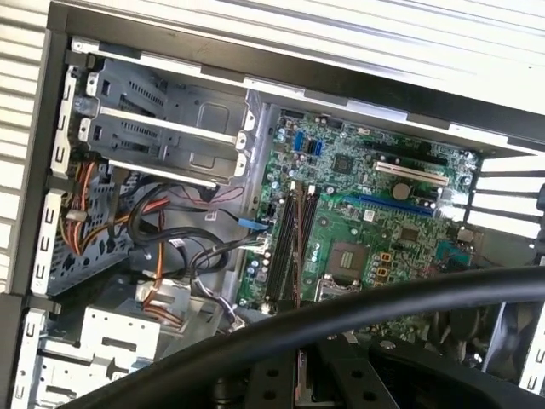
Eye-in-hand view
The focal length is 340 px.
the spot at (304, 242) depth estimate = 40 centimeters
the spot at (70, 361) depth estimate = 27 centimeters
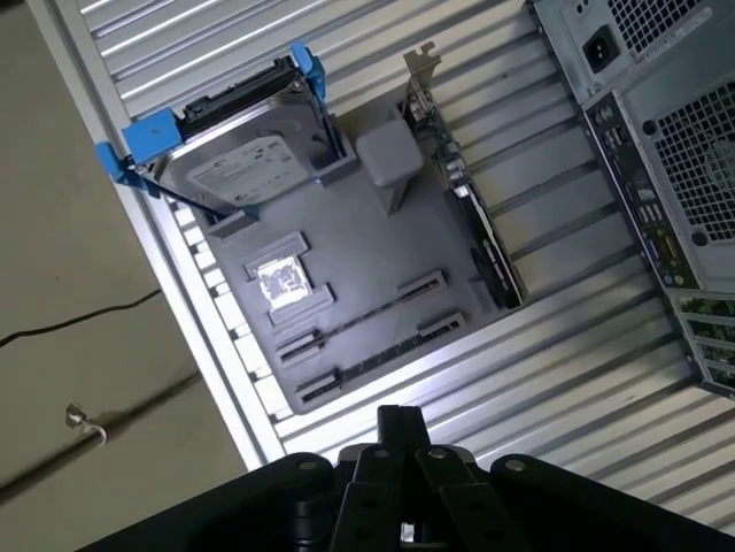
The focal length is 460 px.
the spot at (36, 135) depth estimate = 117 centimeters
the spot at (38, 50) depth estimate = 116 centimeters
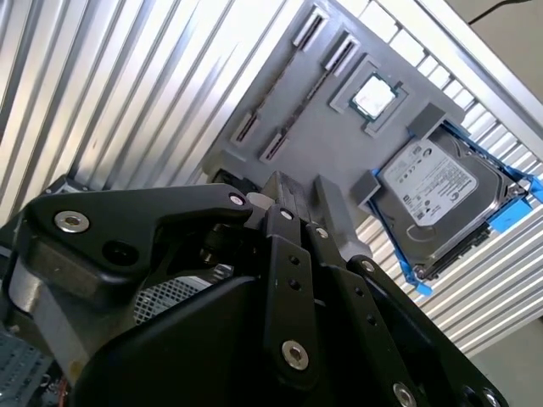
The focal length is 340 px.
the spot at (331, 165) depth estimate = 38 centimeters
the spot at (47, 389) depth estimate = 57 centimeters
